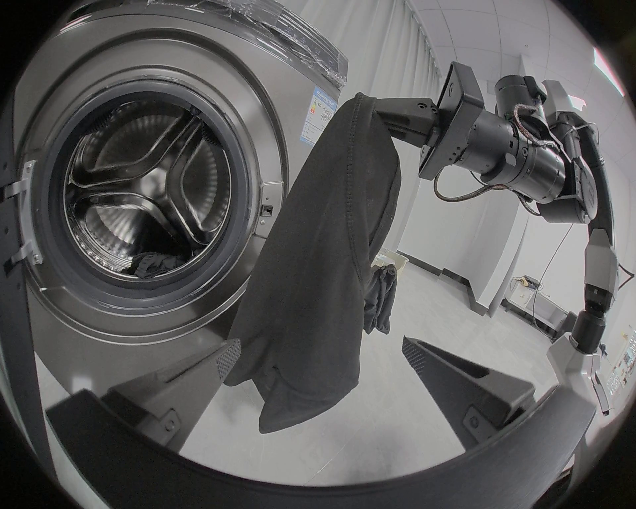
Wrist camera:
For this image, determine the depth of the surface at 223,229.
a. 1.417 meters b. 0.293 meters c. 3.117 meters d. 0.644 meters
b
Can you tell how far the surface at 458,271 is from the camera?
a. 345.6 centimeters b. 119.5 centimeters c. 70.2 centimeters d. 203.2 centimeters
d
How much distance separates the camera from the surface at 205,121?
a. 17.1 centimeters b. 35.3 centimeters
a
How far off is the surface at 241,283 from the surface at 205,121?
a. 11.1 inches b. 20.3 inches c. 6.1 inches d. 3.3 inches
a
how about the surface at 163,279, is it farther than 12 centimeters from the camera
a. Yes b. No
a
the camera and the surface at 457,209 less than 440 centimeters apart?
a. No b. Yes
b
